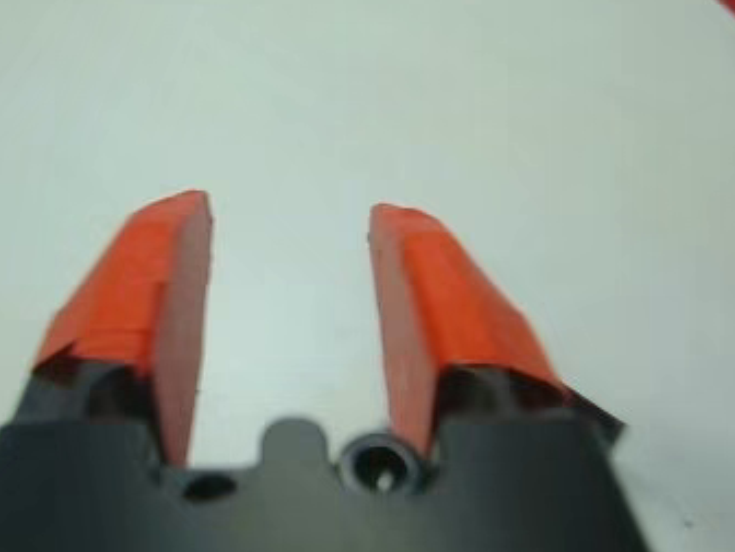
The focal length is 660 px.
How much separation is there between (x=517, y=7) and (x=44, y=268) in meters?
0.404

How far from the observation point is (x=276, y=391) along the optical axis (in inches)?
9.59

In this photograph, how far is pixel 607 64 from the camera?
462 mm

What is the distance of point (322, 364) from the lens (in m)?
0.255

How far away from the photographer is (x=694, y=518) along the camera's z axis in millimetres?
233

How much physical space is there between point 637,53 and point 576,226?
0.688ft

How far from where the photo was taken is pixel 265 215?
0.314m

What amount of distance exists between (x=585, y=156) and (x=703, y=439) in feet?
0.580

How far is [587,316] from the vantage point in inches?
11.52

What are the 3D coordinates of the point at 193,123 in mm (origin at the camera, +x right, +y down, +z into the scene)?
(-97, -85, 360)

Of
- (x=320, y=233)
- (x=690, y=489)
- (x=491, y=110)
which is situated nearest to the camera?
(x=690, y=489)

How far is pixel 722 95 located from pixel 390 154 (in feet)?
0.774

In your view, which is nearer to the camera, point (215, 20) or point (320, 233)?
point (320, 233)

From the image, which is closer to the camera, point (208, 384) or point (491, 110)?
point (208, 384)

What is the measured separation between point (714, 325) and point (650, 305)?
0.026 meters

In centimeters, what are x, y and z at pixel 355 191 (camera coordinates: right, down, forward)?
(-0.6, -4.3, 33.4)

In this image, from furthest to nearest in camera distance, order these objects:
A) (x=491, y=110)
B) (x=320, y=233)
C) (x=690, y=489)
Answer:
(x=491, y=110), (x=320, y=233), (x=690, y=489)

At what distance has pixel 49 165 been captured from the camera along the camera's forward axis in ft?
1.050

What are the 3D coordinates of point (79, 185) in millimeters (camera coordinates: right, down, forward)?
(-142, -45, 312)

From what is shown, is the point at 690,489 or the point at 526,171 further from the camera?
the point at 526,171

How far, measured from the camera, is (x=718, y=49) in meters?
0.498

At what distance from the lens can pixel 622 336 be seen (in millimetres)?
287

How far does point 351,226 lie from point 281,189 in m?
0.043
